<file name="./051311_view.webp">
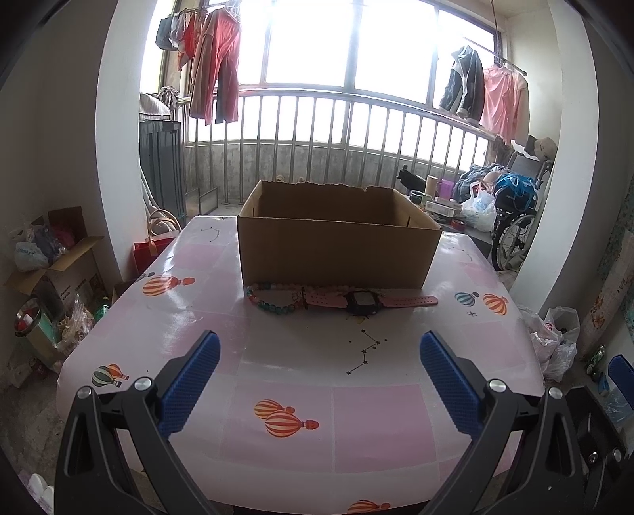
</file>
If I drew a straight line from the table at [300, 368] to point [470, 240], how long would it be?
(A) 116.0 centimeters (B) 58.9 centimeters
B

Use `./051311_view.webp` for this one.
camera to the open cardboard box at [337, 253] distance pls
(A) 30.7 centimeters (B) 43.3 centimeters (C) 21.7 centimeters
A

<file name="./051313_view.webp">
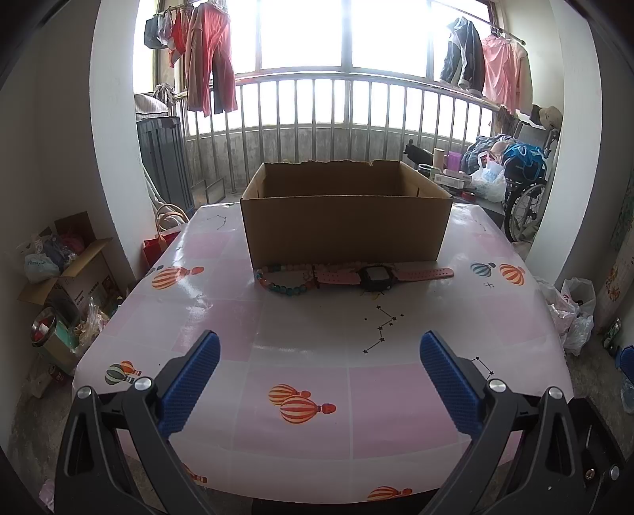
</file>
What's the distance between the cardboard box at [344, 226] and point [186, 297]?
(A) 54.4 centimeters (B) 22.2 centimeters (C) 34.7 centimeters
B

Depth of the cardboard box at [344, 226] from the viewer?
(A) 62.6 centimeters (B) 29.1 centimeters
B

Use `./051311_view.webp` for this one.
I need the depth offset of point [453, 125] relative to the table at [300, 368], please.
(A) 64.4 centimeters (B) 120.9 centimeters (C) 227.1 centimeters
B

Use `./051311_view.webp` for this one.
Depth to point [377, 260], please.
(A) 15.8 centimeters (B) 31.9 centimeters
B

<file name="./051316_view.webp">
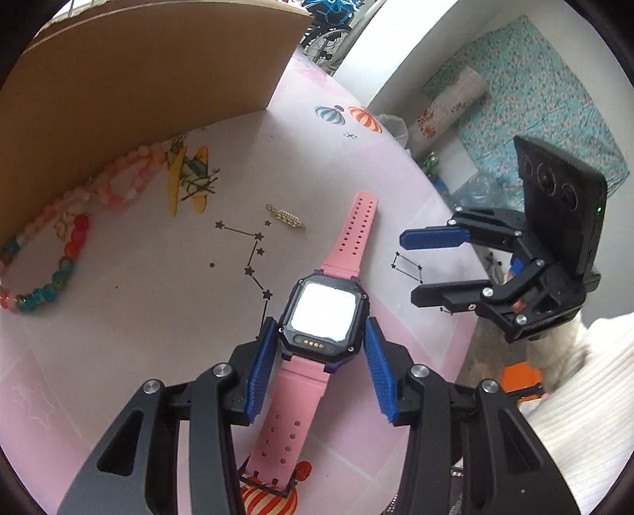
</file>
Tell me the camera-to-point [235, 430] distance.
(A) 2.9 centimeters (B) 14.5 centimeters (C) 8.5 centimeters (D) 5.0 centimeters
C

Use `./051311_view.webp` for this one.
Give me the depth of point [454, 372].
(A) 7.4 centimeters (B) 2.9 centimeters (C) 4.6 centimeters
A

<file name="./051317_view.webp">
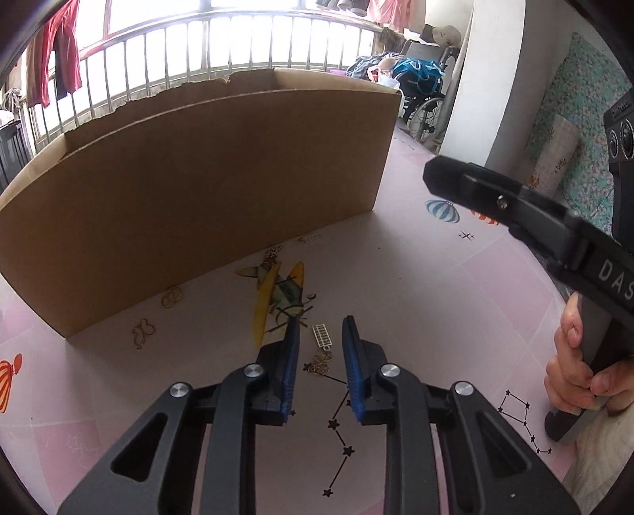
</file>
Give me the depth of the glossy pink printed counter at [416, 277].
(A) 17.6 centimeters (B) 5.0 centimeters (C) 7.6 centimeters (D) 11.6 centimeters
A

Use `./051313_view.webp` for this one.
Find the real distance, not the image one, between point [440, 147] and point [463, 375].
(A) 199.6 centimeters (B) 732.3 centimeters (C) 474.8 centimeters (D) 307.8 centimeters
A

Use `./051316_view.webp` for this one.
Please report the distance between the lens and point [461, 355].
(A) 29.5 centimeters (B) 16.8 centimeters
B

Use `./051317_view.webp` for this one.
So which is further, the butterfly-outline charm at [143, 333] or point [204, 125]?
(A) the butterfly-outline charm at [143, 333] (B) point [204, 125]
A

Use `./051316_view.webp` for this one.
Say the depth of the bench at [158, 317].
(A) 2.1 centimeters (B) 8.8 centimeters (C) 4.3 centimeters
B

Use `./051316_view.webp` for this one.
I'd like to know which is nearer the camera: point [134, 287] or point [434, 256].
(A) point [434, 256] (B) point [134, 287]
B

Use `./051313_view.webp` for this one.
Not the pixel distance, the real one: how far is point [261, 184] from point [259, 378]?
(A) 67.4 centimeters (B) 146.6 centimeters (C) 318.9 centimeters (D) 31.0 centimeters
D

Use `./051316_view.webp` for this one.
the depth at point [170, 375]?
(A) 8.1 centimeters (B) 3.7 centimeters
A

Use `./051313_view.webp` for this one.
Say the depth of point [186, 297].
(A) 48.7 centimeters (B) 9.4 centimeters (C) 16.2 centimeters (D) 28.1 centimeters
D

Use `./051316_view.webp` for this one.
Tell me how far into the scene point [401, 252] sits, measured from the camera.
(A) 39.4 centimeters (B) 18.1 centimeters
B

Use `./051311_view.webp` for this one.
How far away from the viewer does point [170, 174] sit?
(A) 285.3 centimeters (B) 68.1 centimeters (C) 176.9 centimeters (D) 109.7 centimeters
D

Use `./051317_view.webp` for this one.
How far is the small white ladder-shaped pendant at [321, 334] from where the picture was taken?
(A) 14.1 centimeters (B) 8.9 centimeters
A

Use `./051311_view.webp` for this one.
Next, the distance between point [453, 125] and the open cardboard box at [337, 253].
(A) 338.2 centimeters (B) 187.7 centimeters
B

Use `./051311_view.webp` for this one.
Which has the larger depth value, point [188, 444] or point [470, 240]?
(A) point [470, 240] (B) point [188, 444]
A

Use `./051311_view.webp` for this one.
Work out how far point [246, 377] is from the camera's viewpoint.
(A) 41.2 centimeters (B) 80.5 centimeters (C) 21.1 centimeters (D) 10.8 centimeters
C

